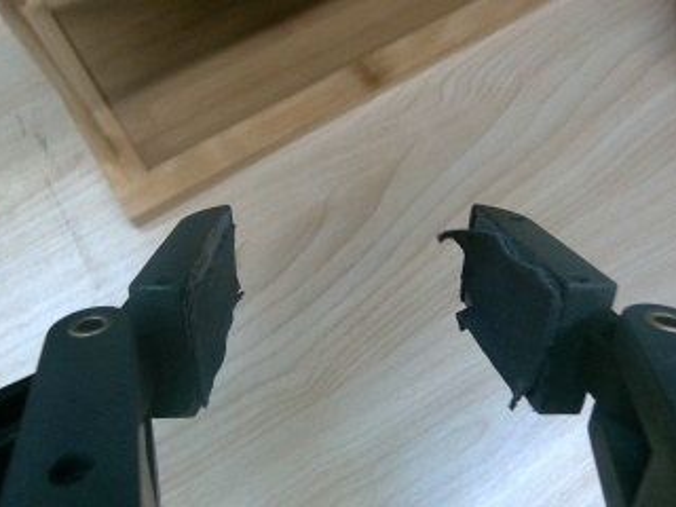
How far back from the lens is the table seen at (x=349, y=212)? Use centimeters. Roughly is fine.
The table seen at (x=349, y=212) sits about 24 cm away.

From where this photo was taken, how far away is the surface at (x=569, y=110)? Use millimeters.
Maybe 270 mm.

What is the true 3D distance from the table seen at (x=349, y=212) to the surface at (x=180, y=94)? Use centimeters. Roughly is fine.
The distance is about 12 cm.

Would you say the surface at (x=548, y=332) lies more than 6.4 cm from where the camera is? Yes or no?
yes

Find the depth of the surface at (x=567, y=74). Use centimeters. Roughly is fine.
Maybe 28 cm.

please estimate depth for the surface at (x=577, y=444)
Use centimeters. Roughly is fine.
Depth: 20 cm.

